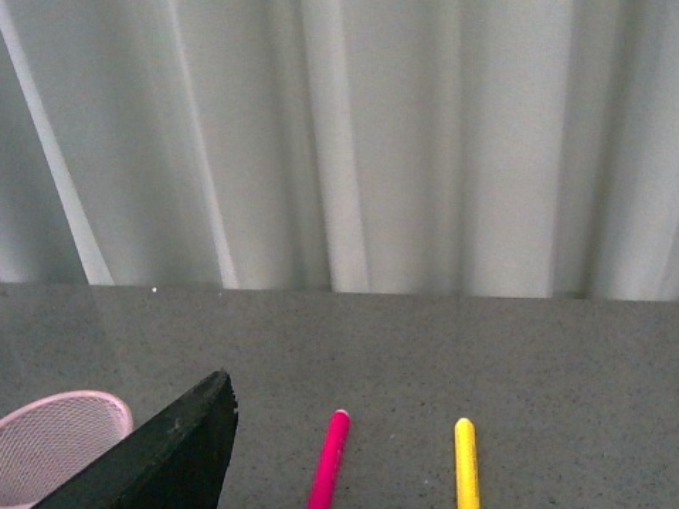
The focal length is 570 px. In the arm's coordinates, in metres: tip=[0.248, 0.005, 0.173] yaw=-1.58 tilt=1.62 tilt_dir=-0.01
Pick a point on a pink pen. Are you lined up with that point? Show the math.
Pink pen: at (330, 460)
Spot straight below the gripper: below the picture
Gap right in the picture ≈ -0.079 m
Gap up in the picture ≈ 0.235 m
Picture right, in the arm's axes = (cos(yaw), sin(yaw)) = (cos(-1.58), sin(-1.58)) = (-0.009, -1.000)
Picture up, in the arm's axes = (-sin(yaw), cos(yaw)) = (1.000, -0.009)
Move = gap right · picture right + gap up · picture up = -0.079 · (-0.009, -1.000) + 0.235 · (1.000, -0.009) = (0.236, 0.077) m
New position = tip + move = (0.248, 0.005) + (0.236, 0.077) = (0.484, 0.082) m
Distance to move = √(0.236² + 0.077²) = 0.248 m
Lined up (within 0.02 m)? 0.248 ≥ 0.02, so no
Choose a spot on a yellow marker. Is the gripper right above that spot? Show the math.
Yellow marker: at (465, 445)
Spot straight below the gripper: below the picture
Gap right in the picture ≈ 0.025 m
Gap up in the picture ≈ 0.247 m
Picture right, in the arm's axes = (cos(yaw), sin(yaw)) = (cos(-1.58), sin(-1.58)) = (-0.009, -1.000)
Picture up, in the arm's axes = (-sin(yaw), cos(yaw)) = (1.000, -0.009)
Move = gap right · picture right + gap up · picture up = 0.025 · (-0.009, -1.000) + 0.247 · (1.000, -0.009) = (0.247, -0.027) m
New position = tip + move = (0.248, 0.005) + (0.247, -0.027) = (0.495, -0.022) m
Distance to move = √(0.247² + (-0.027)²) = 0.248 m
Lined up (within 0.02 m)? 0.248 ≥ 0.02, so no
